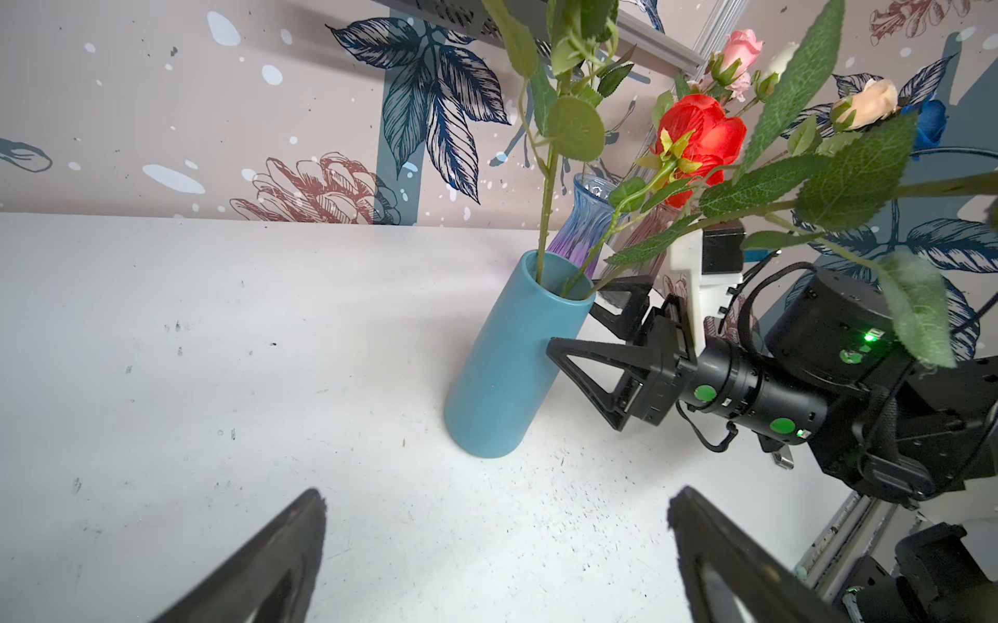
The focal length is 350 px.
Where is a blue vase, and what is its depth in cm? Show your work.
Pixel: (500, 388)
Edge pixels: (468, 451), (566, 259)
Size in the image = √((566 − 468)² + (451 − 259)²) = 216 px
Real size ≈ 21.9 cm
Distance from the camera = focal length × real size / size in the image = 350 × 21.9 / 216 = 35.5 cm
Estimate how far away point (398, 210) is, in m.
0.694
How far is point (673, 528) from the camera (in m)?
0.096
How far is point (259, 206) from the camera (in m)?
0.571
